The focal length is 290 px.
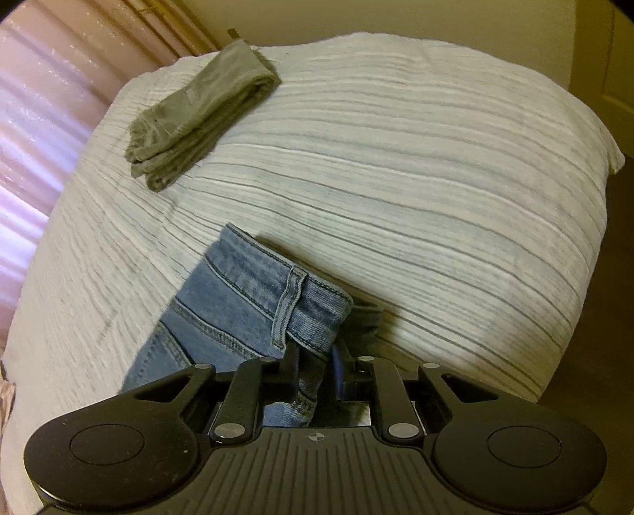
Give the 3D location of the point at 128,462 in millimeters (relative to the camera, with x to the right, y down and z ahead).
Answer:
(-38, 36, 40)

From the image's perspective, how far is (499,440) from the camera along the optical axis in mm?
48

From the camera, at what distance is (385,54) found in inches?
12.54

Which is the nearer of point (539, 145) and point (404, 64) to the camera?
point (539, 145)

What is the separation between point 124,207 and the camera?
18.68 inches

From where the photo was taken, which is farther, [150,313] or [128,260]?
[128,260]

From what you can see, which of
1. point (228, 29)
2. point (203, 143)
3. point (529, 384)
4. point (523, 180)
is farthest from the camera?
point (228, 29)

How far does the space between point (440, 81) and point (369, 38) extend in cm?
18.9

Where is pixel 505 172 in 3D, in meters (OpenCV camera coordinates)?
(0.151, -0.086, 0.198)

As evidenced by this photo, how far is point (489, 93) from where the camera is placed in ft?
0.76

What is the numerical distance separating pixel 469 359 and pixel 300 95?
36.9 centimetres

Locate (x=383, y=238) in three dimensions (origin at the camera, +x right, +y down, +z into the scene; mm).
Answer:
(49, -30, 231)

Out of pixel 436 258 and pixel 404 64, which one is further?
pixel 404 64

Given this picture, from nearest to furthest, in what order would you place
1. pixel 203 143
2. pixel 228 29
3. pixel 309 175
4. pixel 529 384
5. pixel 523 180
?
pixel 529 384 → pixel 523 180 → pixel 309 175 → pixel 203 143 → pixel 228 29

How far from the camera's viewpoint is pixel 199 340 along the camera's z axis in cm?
22.1

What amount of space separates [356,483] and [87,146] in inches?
51.47

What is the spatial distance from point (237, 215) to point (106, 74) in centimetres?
167.8

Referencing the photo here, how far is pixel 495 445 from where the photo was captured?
0.05 meters

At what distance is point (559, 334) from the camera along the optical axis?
162mm

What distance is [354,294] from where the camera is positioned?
0.751ft

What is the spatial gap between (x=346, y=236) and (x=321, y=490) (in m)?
0.22

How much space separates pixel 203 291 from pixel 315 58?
396mm

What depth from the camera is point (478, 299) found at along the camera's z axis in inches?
7.12
